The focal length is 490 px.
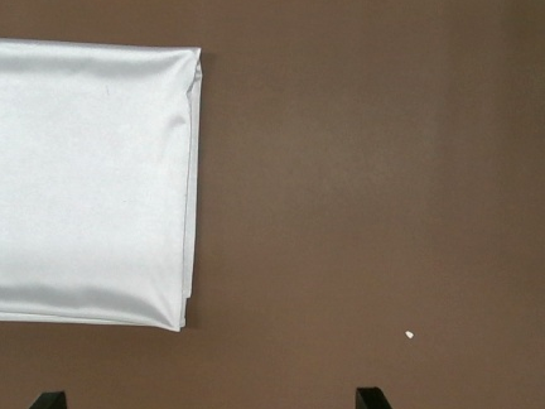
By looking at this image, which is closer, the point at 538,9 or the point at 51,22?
the point at 51,22

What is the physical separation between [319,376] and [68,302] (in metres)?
0.33

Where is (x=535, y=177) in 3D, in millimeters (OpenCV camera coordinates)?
(333, -34, 637)

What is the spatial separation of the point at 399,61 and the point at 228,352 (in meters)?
0.42

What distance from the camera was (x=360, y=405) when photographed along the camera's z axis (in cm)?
14.2

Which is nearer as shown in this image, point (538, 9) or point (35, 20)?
point (35, 20)

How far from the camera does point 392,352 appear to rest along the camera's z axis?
625mm

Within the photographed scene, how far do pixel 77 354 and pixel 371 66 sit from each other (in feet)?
1.70

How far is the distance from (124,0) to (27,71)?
5.85 inches

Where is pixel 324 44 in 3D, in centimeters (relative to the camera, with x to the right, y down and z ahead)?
(6.5, -19.9, 61.8)

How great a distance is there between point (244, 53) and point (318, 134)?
13.7 centimetres

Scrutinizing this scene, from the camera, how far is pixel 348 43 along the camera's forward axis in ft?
2.04

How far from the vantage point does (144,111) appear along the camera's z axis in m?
0.60

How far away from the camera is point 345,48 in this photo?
0.62 meters

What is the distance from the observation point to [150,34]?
1.976 feet

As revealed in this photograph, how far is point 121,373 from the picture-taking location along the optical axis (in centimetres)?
60.0

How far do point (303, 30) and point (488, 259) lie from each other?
0.37 m

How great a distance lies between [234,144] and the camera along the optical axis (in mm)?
610

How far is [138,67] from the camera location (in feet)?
1.95

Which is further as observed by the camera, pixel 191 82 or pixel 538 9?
pixel 538 9

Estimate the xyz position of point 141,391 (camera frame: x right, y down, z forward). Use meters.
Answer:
(-0.165, 0.237, 0.602)
